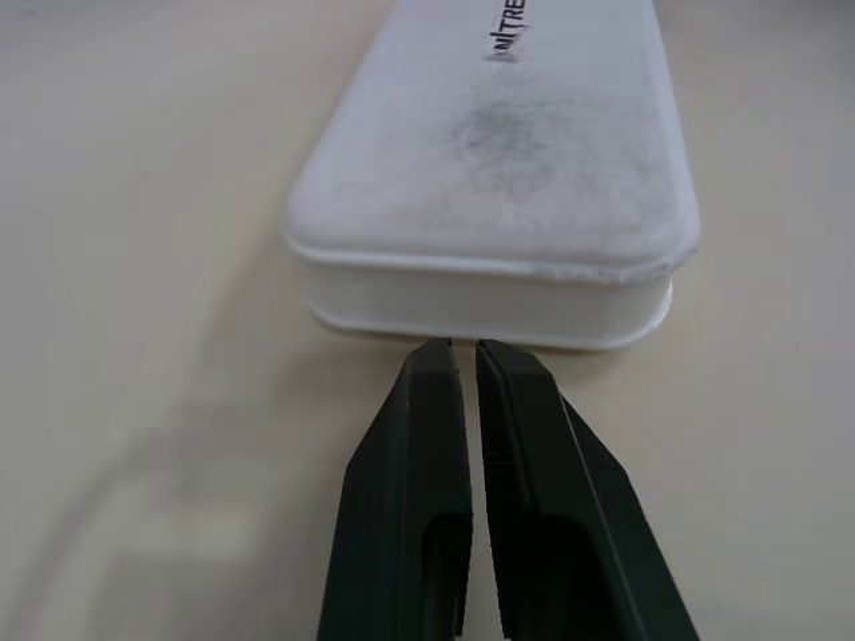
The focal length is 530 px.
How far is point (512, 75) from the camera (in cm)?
12.0
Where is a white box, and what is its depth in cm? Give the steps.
Location: (490, 192)
Edges: (302, 174), (688, 174)
Size in the image = 688 - 302 = 386 px
Actual size ≈ 7.4 cm
Distance from the camera = focal length × actual size / size in the image = 530 × 7.4 / 386 = 10.2 cm
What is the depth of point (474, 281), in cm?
9.3
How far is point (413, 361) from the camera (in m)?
0.08
